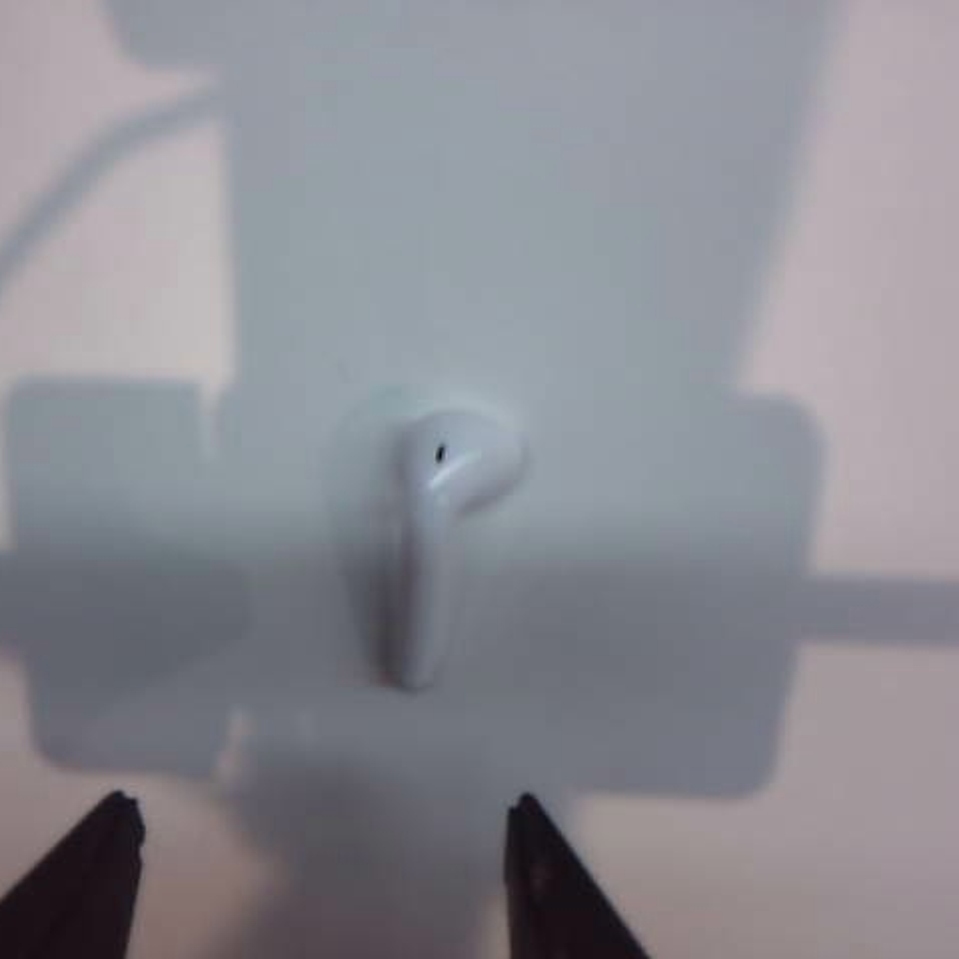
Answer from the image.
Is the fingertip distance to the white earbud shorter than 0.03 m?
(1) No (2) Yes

(1)

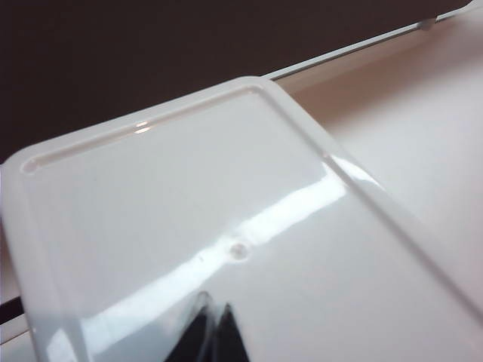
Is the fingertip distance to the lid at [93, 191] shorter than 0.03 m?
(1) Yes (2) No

(2)

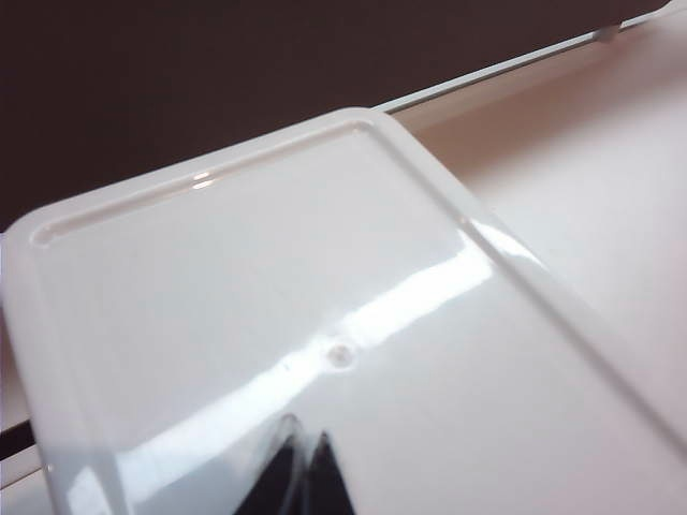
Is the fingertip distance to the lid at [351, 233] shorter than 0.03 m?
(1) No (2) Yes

(1)

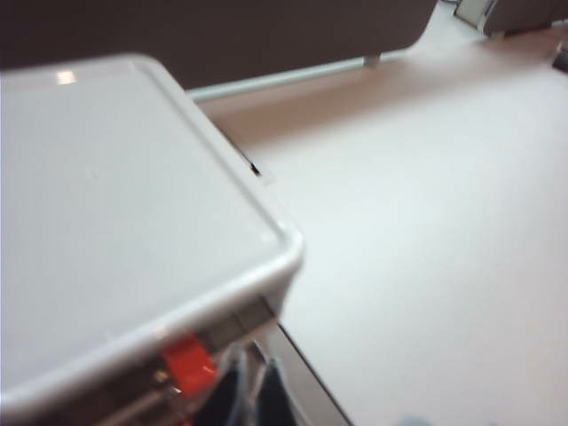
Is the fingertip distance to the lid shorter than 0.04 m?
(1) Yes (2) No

(2)

